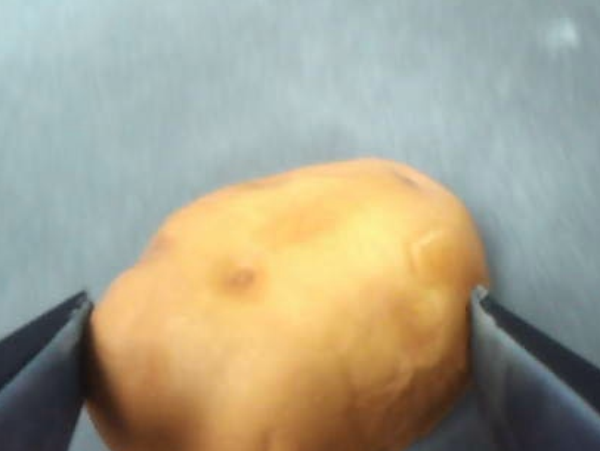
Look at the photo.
From where the picture was taken, the potato located at (x=284, y=333) is about 4.1 in away.
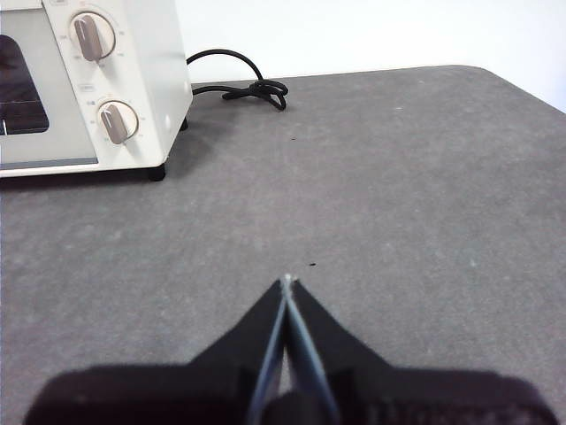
From where the picture was taken, point (x=541, y=103) is about 23.4 in away.
